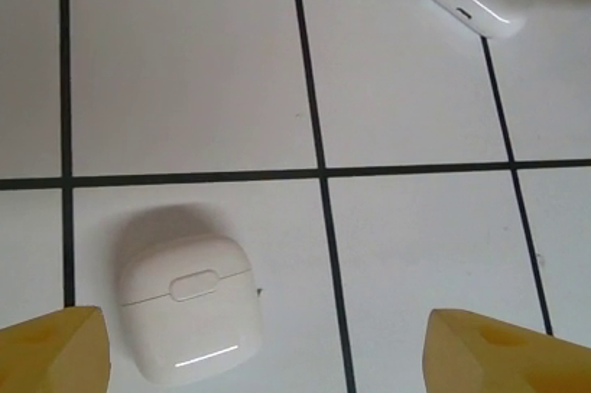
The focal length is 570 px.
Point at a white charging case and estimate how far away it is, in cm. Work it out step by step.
Pixel: (188, 291)
Opposite edges: (172, 240), (209, 375)
Size in pixels = sqrt((209 - 172)^2 + (375 - 240)^2) = 140 px
Physical size: about 4.6 cm
Depth = focal length * physical size / size in pixels = 570 * 4.6 / 140 = 18.7 cm
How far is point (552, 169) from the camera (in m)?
0.276
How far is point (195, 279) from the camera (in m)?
0.193
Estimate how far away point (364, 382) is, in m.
0.216
